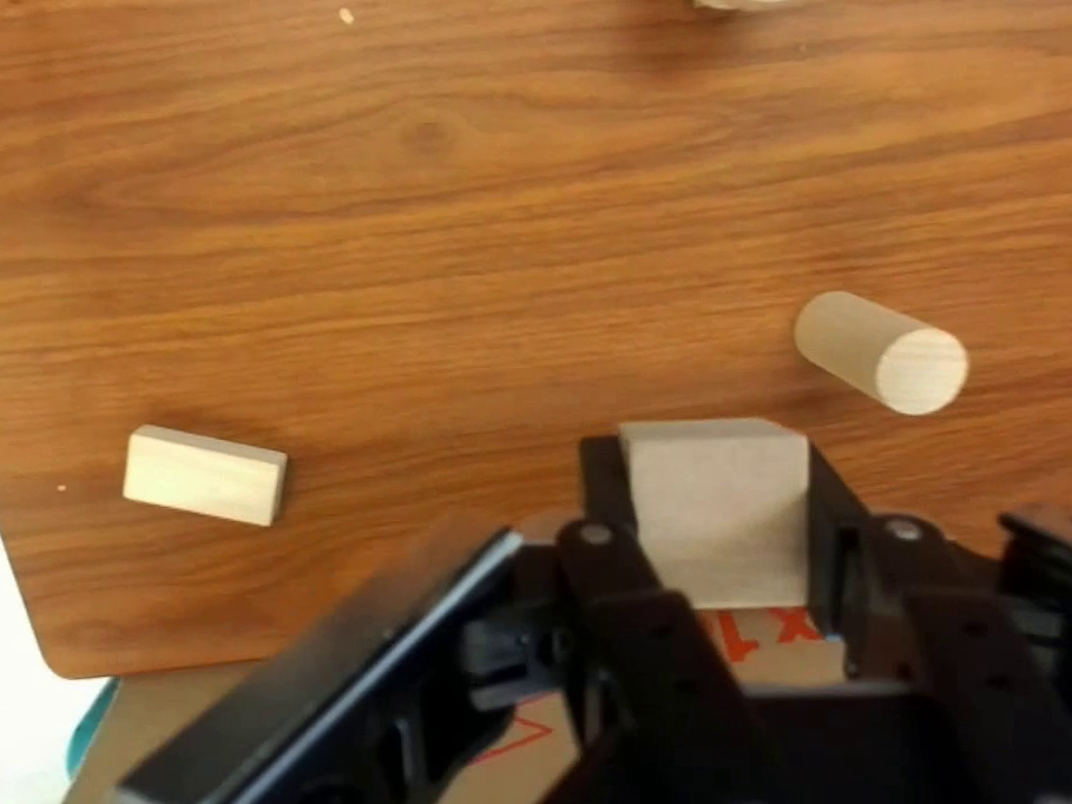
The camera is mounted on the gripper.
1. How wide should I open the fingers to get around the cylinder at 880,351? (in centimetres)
~3.2 centimetres.
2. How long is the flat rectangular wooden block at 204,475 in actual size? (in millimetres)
~65 millimetres.
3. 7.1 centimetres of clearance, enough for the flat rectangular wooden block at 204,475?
Yes.
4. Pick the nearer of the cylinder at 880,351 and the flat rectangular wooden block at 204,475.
The cylinder.
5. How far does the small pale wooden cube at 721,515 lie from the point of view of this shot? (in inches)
~6.2 inches.
